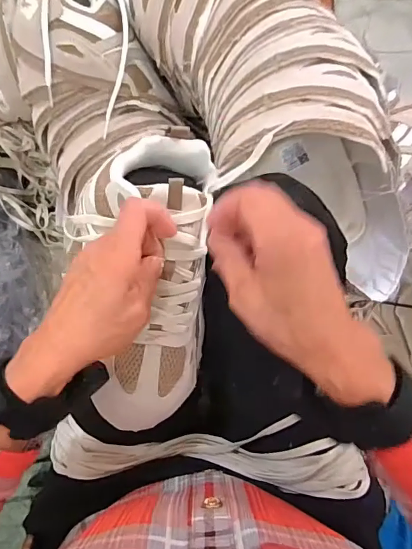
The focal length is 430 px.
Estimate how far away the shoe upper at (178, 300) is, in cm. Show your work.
Edge pixels: (143, 137), (124, 431)
Real size ≈ 24.9 cm
Size in the image = √((143 − 124)² + (431 − 137)²) = 295 px
Depth = focal length × real size ÷ size in the image = 430 × 24.9 ÷ 295 = 36.3 cm
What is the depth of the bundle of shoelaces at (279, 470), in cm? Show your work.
Edge pixels: (53, 436), (364, 460)
Real size ≈ 28.8 cm
Size in the image = √((364 − 53)² + (460 − 436)²) = 312 px
Depth = focal length × real size ÷ size in the image = 430 × 28.8 ÷ 312 = 39.7 cm
